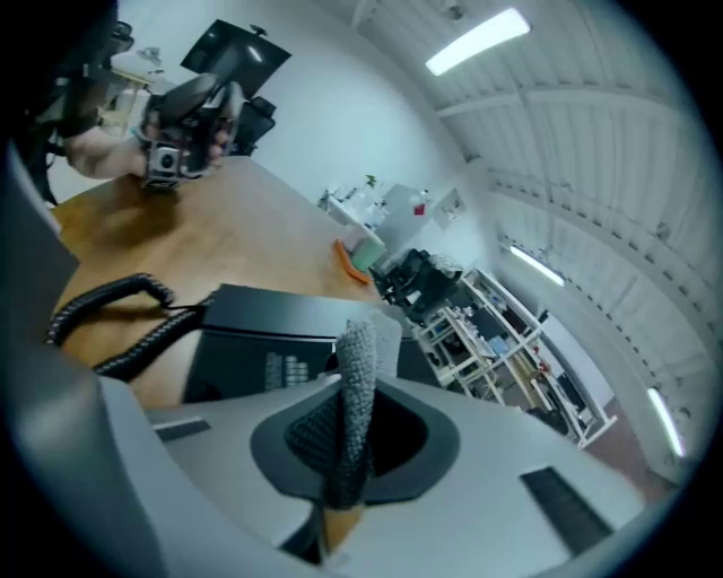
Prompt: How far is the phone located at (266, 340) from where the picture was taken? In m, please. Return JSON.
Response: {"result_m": 0.11}

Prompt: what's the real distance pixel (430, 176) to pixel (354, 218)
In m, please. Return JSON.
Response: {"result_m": 1.87}

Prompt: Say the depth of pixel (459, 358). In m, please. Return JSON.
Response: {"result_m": 3.58}

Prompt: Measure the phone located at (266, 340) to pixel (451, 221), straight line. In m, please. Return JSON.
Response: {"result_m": 3.50}

